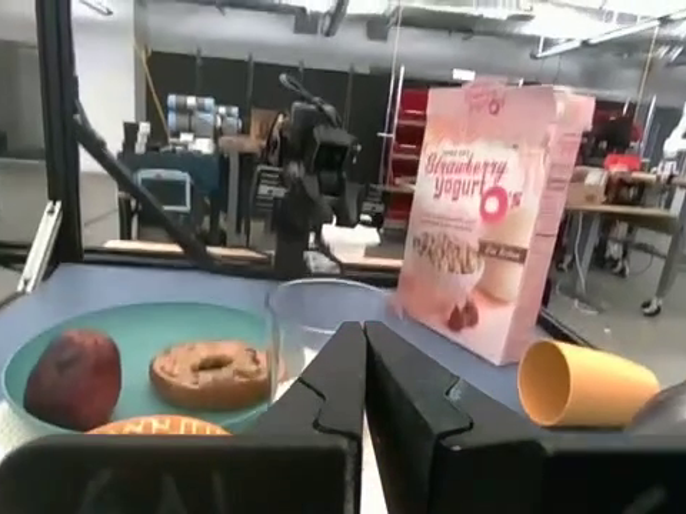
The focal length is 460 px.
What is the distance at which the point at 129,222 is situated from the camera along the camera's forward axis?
2.77m

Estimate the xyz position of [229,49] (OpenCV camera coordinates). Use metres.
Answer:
(-1.152, -2.096, 4.564)

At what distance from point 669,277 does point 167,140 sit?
3521 mm

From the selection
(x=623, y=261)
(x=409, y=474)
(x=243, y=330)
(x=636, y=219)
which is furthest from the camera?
(x=623, y=261)

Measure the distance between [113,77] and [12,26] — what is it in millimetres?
912

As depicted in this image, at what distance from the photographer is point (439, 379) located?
7.4 cm

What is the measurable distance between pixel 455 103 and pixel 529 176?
0.14 metres

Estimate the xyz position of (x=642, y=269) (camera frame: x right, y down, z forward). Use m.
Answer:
(2.607, 0.107, 4.151)

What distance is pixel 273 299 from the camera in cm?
27.3

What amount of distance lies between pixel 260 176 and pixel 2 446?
389 millimetres

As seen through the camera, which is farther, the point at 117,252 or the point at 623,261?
the point at 623,261

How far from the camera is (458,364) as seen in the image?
52.7 cm

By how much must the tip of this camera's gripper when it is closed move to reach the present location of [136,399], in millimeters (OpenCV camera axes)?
(-179, 101, 267)

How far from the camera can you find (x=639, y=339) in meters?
2.88

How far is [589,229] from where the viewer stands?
3592mm

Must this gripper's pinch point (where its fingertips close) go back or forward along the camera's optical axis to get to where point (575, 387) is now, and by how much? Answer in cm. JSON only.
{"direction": "forward", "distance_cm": 28.5}

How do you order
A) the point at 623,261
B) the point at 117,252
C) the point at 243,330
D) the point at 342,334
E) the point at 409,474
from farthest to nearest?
the point at 623,261 → the point at 117,252 → the point at 243,330 → the point at 342,334 → the point at 409,474

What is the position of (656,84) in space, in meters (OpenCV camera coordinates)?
(3.173, -1.747, 4.827)

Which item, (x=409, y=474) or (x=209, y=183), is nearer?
(x=409, y=474)

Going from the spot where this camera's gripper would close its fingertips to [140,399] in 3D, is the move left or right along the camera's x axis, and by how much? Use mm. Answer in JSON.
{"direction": "left", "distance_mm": 175}

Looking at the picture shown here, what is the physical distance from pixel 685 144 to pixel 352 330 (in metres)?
3.88

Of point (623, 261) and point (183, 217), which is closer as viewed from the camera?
point (183, 217)

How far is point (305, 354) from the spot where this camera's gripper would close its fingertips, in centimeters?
14.1

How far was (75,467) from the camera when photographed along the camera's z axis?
33 millimetres

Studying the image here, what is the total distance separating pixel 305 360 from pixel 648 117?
5.68 metres

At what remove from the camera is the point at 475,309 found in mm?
554

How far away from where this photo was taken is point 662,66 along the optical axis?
4.79 meters
